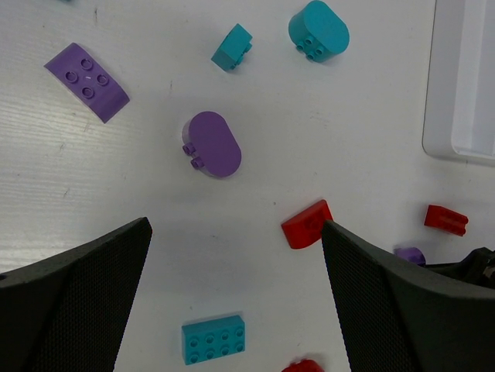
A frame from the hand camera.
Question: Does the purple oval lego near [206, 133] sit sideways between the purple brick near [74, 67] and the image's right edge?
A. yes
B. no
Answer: A

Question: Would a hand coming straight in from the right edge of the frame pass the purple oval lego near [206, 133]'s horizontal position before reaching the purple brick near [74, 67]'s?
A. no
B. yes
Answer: B

